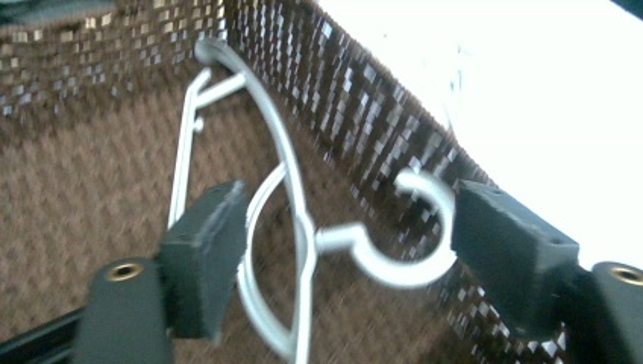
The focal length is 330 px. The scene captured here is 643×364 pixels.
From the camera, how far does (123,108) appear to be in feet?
0.918

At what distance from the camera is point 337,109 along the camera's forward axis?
23.9 cm

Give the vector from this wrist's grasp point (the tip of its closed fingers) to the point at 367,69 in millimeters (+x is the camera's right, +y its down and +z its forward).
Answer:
(18, -74, 80)

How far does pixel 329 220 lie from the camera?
10.17 inches

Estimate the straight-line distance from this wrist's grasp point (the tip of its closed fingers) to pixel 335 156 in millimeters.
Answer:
160

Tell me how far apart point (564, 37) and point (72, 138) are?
1.996 ft

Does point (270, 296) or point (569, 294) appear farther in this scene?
point (270, 296)

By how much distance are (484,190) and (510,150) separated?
0.979ft

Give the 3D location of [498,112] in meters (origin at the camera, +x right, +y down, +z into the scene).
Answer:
(0.198, -0.078, 0.367)

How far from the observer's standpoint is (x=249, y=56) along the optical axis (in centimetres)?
31.1

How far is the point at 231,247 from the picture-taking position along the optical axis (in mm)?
85

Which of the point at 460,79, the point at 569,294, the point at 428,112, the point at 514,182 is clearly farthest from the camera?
the point at 460,79

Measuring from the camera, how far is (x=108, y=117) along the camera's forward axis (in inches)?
10.77

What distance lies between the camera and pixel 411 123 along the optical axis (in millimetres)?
183

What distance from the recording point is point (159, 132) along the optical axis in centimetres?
27.4

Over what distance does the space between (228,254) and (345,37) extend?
0.528 ft

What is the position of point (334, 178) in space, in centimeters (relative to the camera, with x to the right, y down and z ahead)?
(1.1, -0.3, 27.5)

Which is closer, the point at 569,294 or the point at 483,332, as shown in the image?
the point at 569,294

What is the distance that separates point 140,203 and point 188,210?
0.192m

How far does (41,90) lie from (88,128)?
0.044 metres

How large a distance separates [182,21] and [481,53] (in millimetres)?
350

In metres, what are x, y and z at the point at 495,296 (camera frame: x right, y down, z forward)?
(0.042, 0.028, 0.079)

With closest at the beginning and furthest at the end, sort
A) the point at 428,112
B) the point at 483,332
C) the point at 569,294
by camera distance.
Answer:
the point at 569,294 → the point at 428,112 → the point at 483,332

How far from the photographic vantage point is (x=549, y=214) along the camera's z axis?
31.2cm

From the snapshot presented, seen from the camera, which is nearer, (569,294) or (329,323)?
(569,294)

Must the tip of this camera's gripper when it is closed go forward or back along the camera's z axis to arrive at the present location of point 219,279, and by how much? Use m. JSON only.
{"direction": "back", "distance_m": 0.037}

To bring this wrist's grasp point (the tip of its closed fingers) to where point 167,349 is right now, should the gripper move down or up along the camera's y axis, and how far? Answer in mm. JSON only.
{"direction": "down", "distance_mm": 18}
